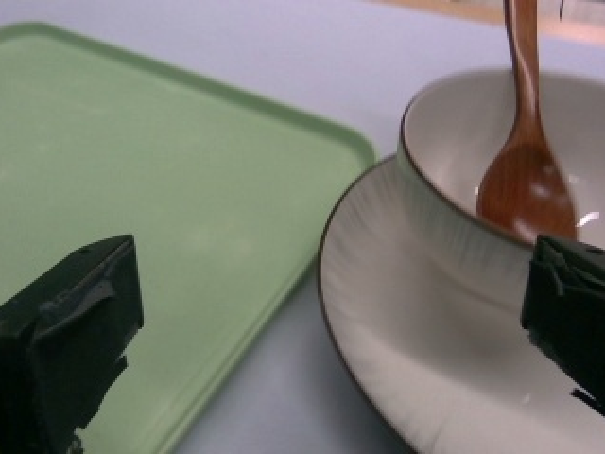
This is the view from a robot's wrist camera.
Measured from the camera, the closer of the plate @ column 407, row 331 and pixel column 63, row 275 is pixel column 63, row 275.
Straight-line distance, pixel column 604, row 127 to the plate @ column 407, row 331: 126 millimetres.
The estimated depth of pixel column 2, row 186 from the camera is 245 millimetres.
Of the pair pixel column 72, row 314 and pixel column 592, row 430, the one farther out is pixel column 592, row 430.
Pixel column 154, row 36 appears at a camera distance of 379 millimetres.
